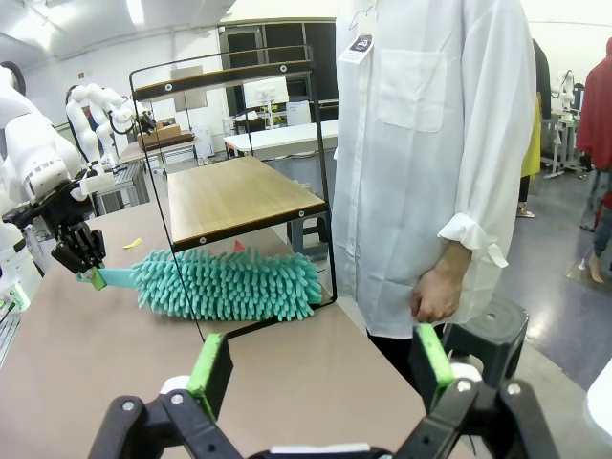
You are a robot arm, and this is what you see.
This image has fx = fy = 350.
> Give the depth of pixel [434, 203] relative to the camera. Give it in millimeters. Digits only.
543
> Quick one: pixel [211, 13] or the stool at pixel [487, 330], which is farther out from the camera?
pixel [211, 13]
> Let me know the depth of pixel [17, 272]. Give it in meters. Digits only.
0.759
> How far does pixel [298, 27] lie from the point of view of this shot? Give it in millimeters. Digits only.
5771
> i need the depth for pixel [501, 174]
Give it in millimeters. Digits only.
448
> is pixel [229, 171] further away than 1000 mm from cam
no
